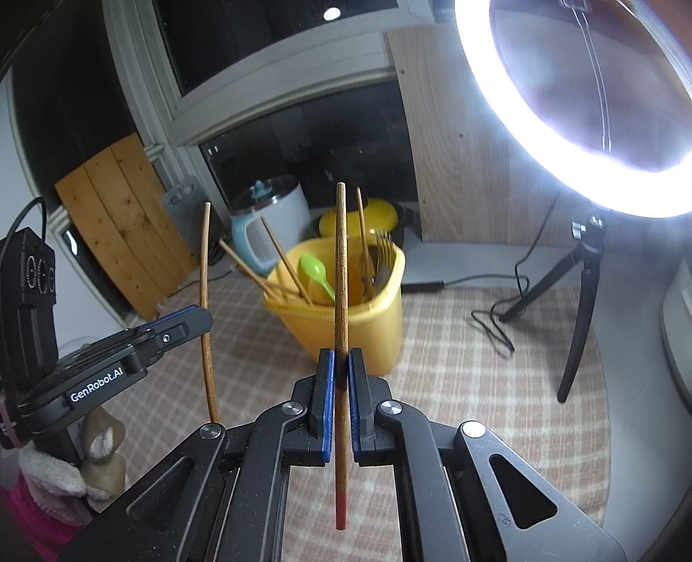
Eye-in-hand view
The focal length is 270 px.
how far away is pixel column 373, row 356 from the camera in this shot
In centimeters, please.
28.4

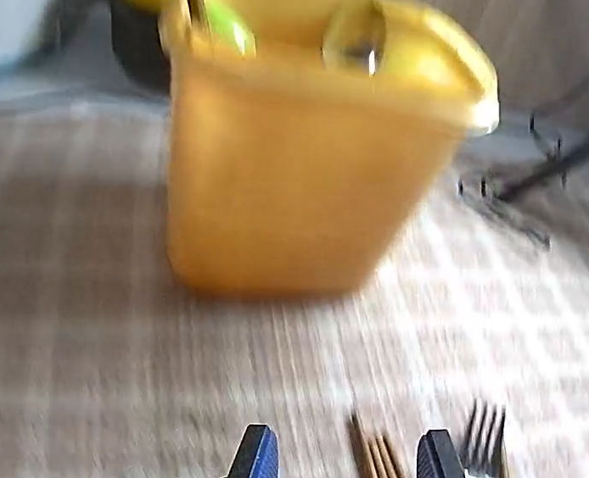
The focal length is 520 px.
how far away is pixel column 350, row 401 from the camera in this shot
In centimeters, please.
24.6

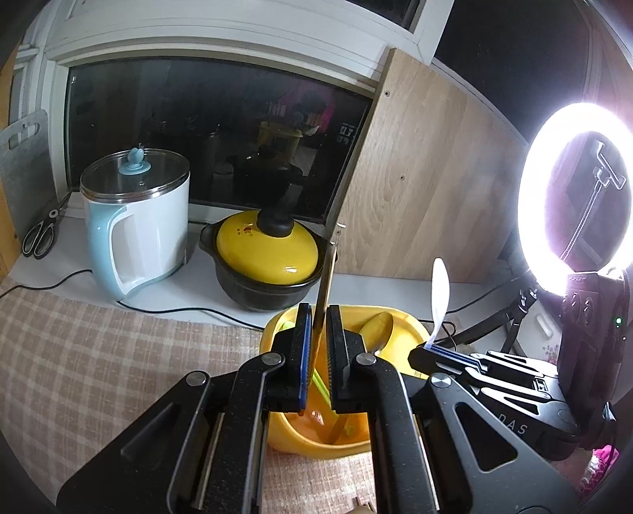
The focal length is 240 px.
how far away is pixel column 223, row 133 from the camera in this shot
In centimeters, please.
37.4

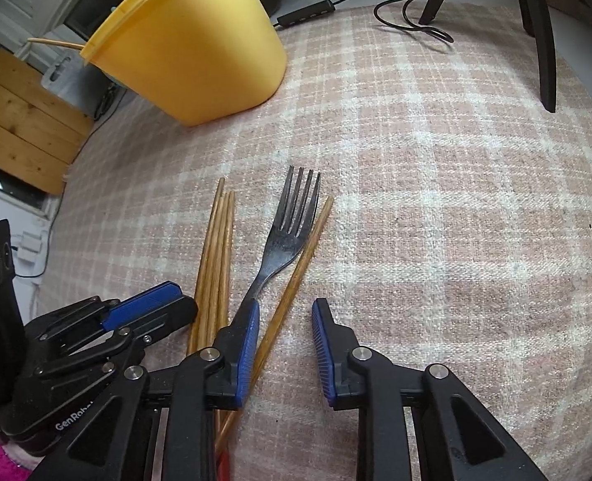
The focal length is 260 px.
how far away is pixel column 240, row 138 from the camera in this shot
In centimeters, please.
19.0

